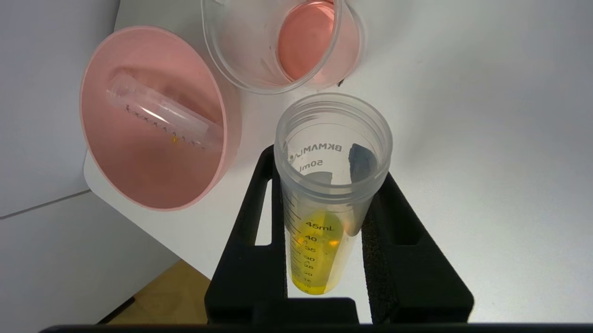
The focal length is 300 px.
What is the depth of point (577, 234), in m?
0.227
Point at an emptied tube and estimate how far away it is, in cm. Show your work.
Location: (162, 118)
Endpoints: (159, 127), (174, 101)
Size in the image = √((174 − 159)² + (127 − 101)²) = 30 px
Actual size ≈ 2.8 cm
Distance = focal length × actual size ÷ size in the image = 300 × 2.8 ÷ 30 = 28.0 cm
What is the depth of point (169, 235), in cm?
36.6
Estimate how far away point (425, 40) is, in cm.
23.1
